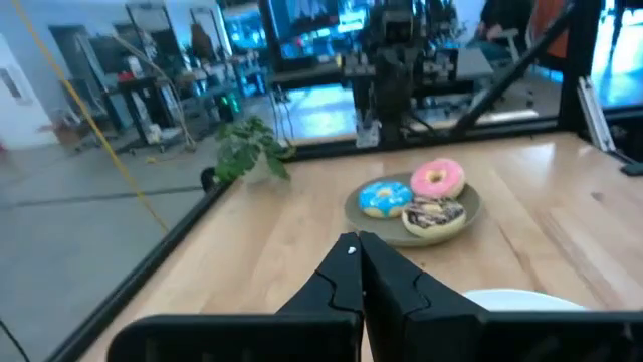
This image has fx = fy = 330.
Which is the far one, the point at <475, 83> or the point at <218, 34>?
point at <218, 34>
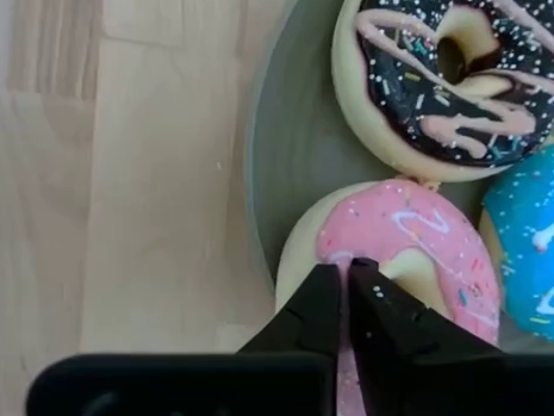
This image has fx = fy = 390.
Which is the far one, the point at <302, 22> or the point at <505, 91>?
point at <302, 22>
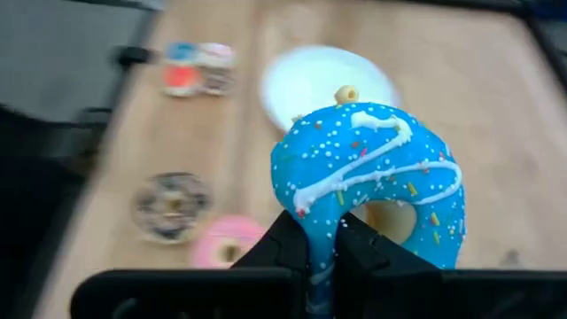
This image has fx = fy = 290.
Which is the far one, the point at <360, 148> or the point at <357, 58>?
point at <357, 58>
